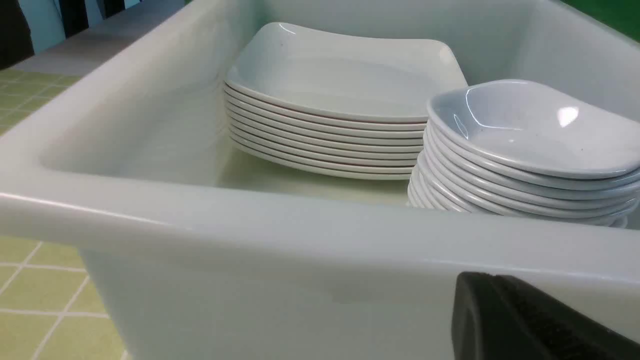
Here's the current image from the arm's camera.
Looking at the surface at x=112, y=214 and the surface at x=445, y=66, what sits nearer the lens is the surface at x=112, y=214.
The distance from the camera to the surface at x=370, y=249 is fourteen centimetres.
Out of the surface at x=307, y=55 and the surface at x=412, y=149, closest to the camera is the surface at x=412, y=149.
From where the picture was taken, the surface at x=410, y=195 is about thirty-four centimetres away.
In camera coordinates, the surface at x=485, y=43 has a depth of fifty-nine centimetres.
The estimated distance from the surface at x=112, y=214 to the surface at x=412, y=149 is twenty-nine centimetres.
